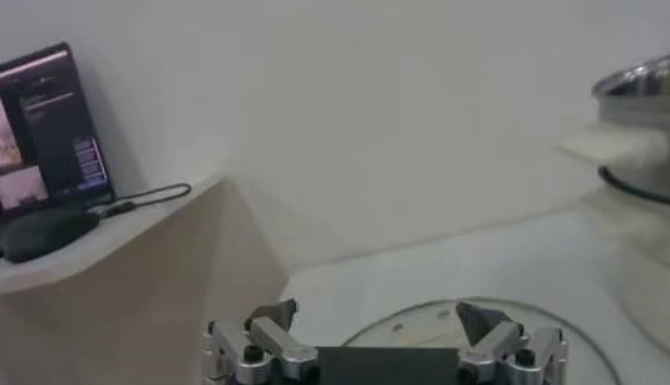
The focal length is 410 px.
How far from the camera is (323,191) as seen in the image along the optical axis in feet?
2.246

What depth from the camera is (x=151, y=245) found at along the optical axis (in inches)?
29.85

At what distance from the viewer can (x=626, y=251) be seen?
348 mm

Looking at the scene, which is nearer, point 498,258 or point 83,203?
point 498,258

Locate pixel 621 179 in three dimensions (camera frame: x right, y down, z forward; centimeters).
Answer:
(23.0, -1.0, 31.5)

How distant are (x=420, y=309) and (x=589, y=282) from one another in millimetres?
193

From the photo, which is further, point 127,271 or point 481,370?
point 127,271

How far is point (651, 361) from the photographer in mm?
321

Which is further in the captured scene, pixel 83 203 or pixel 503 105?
pixel 83 203

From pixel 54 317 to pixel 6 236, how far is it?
1.596 feet

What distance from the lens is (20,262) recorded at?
1.423ft

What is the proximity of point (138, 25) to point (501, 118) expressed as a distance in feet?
1.873

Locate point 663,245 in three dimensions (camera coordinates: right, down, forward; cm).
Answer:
(24.1, 3.8, 28.4)

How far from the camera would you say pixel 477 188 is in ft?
2.100

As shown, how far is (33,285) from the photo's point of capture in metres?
0.399

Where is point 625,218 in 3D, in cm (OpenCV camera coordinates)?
(21.9, 2.0, 29.5)

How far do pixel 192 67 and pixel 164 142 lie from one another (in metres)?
0.134

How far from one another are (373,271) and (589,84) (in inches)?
16.45

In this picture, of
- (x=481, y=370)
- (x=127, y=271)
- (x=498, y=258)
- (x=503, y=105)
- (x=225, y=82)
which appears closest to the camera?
(x=481, y=370)

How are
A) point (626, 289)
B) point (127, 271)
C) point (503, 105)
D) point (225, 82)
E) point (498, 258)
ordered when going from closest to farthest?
point (626, 289) < point (498, 258) < point (503, 105) < point (225, 82) < point (127, 271)

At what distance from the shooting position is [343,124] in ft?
2.130

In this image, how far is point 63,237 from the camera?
455mm

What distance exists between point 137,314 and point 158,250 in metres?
0.150
